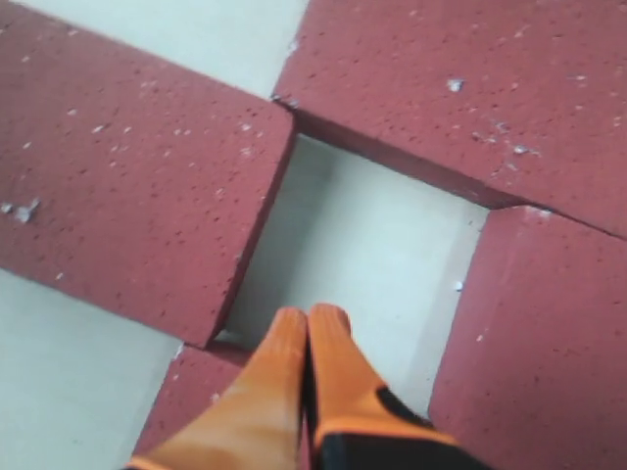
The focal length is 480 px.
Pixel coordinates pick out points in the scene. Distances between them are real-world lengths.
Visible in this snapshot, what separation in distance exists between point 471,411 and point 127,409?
17.5 centimetres

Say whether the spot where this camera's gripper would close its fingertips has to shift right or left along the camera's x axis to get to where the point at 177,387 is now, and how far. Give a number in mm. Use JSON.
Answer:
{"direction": "left", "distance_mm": 58}

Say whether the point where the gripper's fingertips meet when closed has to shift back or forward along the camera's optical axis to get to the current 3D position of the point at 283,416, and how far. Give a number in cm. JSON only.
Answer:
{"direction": "back", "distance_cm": 4.9}

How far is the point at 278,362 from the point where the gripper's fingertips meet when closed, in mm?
33

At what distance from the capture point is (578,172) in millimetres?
228

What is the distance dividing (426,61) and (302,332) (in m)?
0.172

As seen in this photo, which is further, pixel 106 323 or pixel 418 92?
pixel 106 323

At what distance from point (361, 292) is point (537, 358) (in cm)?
9.1

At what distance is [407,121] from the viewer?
0.227 metres

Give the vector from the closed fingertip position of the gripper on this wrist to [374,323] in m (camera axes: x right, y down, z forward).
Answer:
(0.035, 0.028, 0.145)

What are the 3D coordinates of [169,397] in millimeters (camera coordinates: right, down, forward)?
(-61, 79, 210)

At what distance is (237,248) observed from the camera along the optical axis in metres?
0.219

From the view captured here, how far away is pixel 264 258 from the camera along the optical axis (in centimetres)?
26.5

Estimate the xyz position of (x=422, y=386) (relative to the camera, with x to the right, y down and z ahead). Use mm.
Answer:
(60, 93, 263)

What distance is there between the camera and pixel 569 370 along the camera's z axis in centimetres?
22.0

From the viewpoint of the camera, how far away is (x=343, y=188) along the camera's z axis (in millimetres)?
270

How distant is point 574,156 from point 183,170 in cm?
18.2

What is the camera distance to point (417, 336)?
265 mm

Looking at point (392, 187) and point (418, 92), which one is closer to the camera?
point (418, 92)

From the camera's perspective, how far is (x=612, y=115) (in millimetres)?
231

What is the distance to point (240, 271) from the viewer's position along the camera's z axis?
23.8cm

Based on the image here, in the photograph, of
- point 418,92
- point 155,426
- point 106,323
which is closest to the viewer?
point 155,426

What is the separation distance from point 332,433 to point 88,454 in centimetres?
24.4

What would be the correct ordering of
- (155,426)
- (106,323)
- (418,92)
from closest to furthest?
(155,426) → (418,92) → (106,323)

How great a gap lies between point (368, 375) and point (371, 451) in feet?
0.075

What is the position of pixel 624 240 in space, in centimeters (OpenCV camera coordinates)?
(14.5, 1.2, 22.6)

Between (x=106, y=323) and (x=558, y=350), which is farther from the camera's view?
(x=106, y=323)
